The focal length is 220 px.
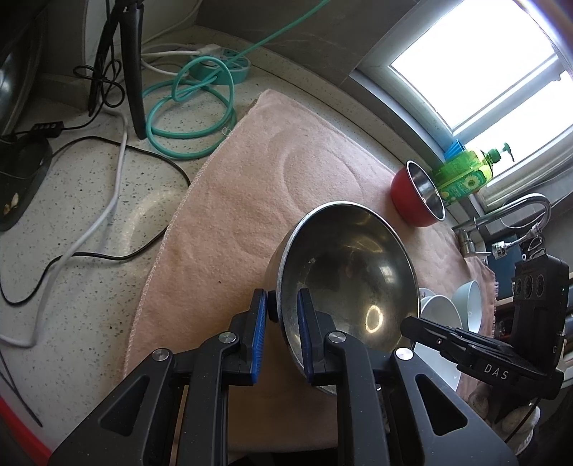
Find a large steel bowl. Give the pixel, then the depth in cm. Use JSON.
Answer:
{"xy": [343, 272], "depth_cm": 18.8}

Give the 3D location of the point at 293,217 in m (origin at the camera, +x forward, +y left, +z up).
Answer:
(0.218, -0.010, 0.021)

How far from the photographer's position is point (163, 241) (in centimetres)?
15.2

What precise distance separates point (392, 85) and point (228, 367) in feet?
2.06

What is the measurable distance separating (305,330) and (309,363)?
18 millimetres

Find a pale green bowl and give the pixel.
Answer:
(472,305)

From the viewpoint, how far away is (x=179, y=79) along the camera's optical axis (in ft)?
0.61

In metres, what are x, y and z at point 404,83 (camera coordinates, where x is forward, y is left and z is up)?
(0.394, -0.313, 0.395)

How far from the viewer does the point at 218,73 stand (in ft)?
0.88

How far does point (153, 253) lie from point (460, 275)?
57.2 centimetres

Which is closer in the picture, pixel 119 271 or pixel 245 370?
pixel 245 370

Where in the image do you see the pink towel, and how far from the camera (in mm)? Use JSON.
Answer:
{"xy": [250, 186], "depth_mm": 207}

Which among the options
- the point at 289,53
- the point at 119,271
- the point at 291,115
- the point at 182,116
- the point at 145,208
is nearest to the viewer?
the point at 119,271

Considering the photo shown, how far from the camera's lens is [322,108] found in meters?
0.39

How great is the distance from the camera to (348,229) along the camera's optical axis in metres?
0.18

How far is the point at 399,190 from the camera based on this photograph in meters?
0.29

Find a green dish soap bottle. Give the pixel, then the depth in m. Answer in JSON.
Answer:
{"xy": [462, 176], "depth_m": 0.362}

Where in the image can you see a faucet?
(526, 204)

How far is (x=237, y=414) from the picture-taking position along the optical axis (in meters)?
0.14

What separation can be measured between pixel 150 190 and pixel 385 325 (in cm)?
26.2

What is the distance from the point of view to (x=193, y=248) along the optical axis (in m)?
0.16
